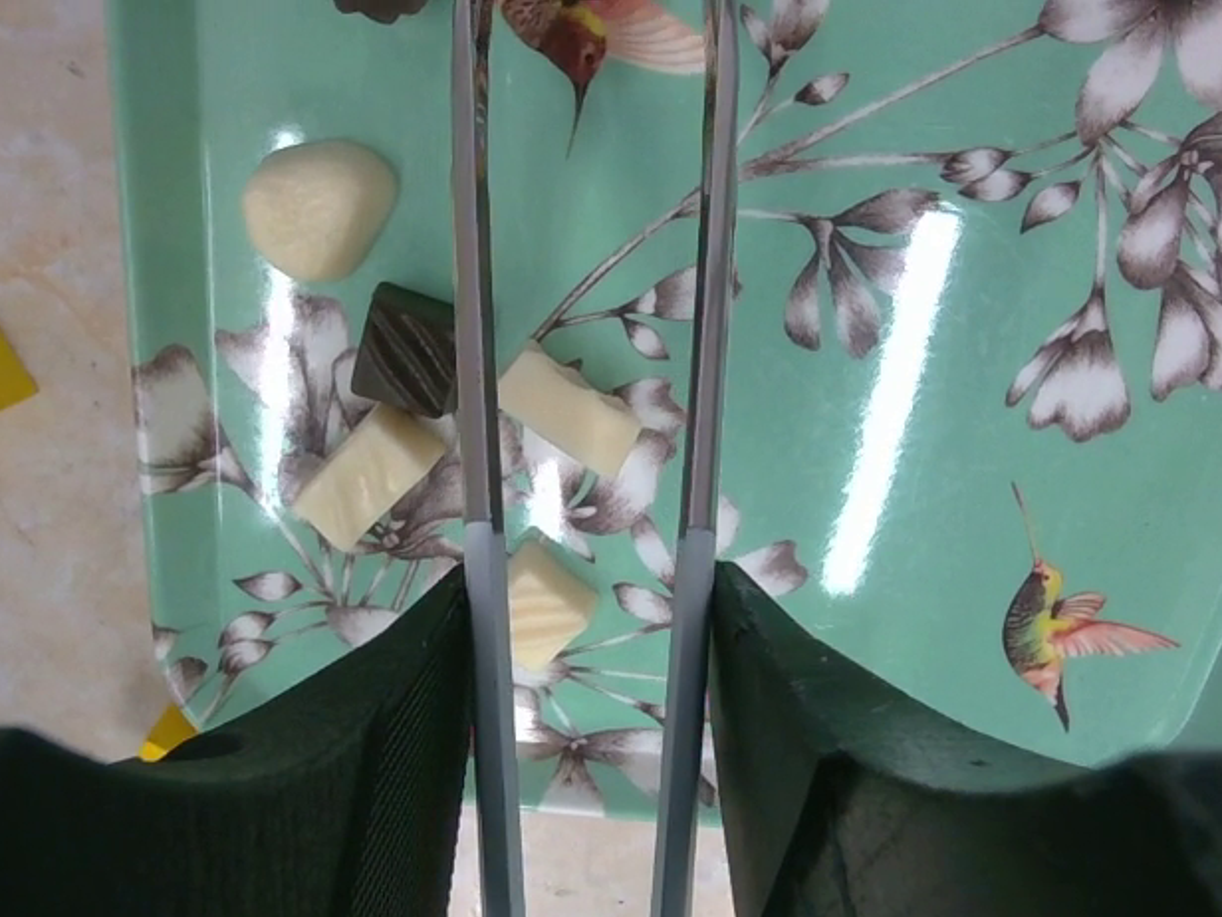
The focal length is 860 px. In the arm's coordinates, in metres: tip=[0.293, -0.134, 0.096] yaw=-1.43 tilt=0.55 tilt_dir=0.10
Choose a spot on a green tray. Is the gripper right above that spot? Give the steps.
Green tray: at (1201, 441)
Going straight down, the gripper lands at: (587, 480)
Gap right in the image ≈ 0.160 m
Gap up in the image ≈ 0.004 m
Image right, in the arm's axes = (cos(yaw), sin(yaw)) = (cos(-1.43), sin(-1.43)) = (0.140, -0.990)
Image up, in the arm's axes = (-sin(yaw), cos(yaw)) = (0.990, 0.140)
Move = gap right × image right + gap up × image up = 0.160 × (0.140, -0.990) + 0.004 × (0.990, 0.140) = (0.026, -0.158) m
New position = tip + move = (0.293, -0.134) + (0.026, -0.158) = (0.319, -0.292) m
Length of the move = √(0.026² + (-0.158)²) = 0.160 m
Lined up (within 0.02 m)? 0.160 ≥ 0.02, so no
